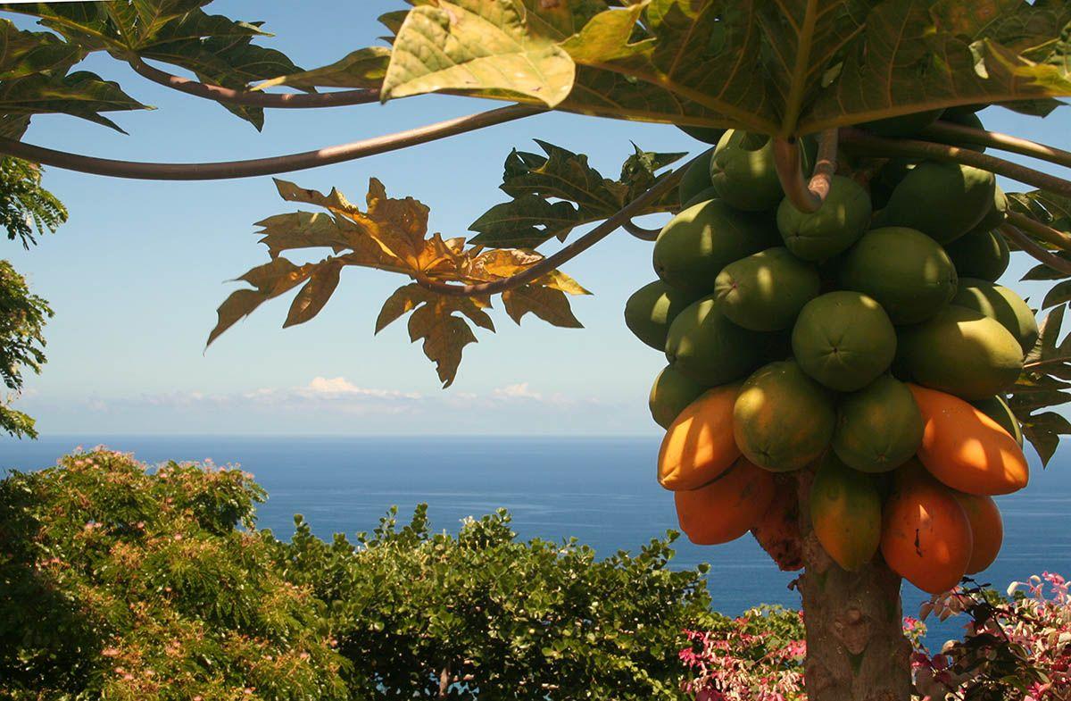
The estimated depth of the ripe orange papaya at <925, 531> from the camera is 153 cm.
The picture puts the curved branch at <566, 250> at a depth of 194 cm.
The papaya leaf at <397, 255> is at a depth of 197 cm.
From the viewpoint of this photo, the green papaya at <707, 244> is 166 cm away.
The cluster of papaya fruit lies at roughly 150 cm from the camera.
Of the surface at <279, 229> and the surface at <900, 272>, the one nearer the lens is the surface at <900, 272>.
